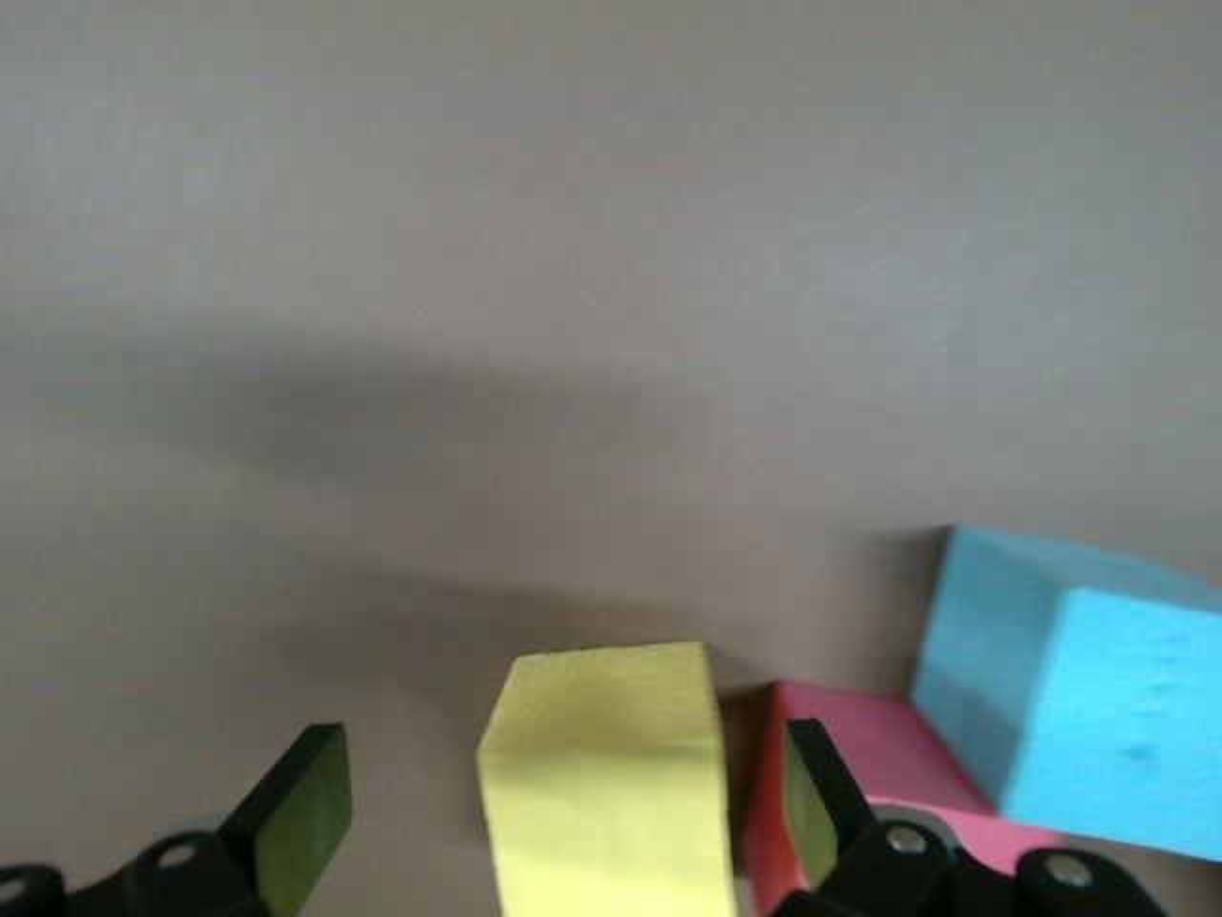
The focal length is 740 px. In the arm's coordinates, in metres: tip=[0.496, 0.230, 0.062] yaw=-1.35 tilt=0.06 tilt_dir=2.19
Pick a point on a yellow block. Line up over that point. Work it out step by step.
Yellow block: pixel (608, 784)
Where the gripper would land: (590, 622)
Offset right in the image ≈ 0.009 m
Offset up in the image ≈ -0.012 m
Image right, in the arm's axes = (cos(yaw), sin(yaw)) = (cos(-1.35), sin(-1.35)) = (0.219, -0.976)
Image up, in the arm's axes = (-sin(yaw), cos(yaw)) = (0.976, 0.219)
Move = offset right × image right + offset up × image up = 0.009 × (0.219, -0.976) + (-0.012) × (0.976, 0.219) = (-0.010, -0.011) m
Target = tip + move = (0.496, 0.230) + (-0.010, -0.011) = (0.486, 0.219) m
Distance to move = √((-0.010)² + (-0.011)²) = 0.015 m
Lined up already (within 0.02 m)? 0.015 < 0.02, so yes
